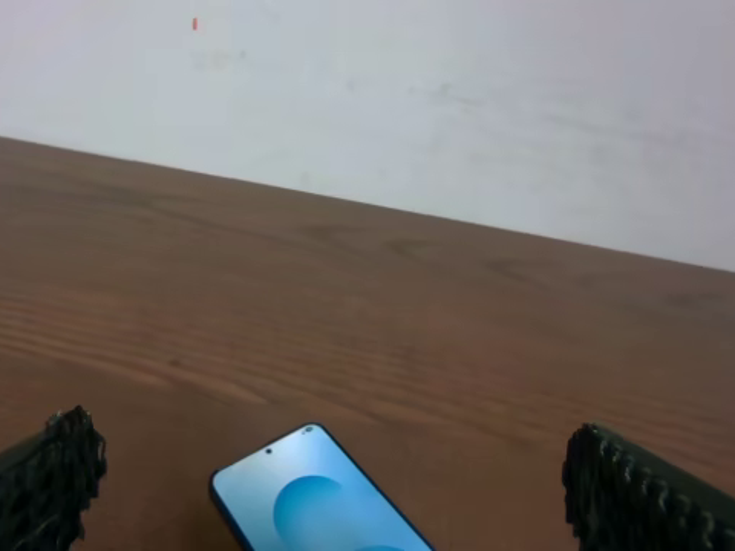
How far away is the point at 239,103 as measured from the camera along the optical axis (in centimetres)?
55.8

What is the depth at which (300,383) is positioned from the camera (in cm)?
33.6

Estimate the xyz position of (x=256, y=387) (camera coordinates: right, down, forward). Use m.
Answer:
(-0.074, 0.074, 0.323)

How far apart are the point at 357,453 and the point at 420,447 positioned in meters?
0.041

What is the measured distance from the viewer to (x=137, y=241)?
0.444m

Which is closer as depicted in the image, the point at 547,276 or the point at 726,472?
the point at 726,472

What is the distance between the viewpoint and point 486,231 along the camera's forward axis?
0.615m

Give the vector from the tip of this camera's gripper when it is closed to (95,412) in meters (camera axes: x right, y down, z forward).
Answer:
(-0.152, 0.047, 0.185)

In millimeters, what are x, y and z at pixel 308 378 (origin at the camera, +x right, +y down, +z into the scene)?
(-41, 71, 342)

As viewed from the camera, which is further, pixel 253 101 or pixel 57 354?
pixel 253 101

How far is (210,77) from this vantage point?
1.780 ft

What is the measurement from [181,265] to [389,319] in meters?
0.186

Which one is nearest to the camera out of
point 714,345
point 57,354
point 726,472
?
point 57,354

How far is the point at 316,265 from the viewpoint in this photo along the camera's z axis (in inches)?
18.50

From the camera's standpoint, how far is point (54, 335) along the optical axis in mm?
323

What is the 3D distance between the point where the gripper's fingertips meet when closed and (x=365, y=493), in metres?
0.188

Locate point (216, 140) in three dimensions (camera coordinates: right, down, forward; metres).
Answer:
(-0.180, -0.161, 0.579)

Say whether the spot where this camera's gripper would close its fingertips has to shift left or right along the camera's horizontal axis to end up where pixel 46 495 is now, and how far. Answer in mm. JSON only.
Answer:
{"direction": "left", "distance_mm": 46}

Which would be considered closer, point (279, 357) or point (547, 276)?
point (279, 357)

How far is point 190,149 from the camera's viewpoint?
0.585 metres

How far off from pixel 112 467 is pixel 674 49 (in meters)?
0.631

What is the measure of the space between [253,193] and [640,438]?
0.446m

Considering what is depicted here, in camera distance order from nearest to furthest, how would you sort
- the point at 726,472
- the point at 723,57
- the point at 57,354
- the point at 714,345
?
the point at 57,354 < the point at 726,472 < the point at 714,345 < the point at 723,57

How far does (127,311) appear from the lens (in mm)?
359

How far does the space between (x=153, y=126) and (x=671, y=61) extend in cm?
57.4

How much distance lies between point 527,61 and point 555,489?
1.406 feet

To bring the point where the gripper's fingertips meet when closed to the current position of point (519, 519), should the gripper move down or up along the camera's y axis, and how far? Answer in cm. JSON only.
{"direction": "down", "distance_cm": 10.3}
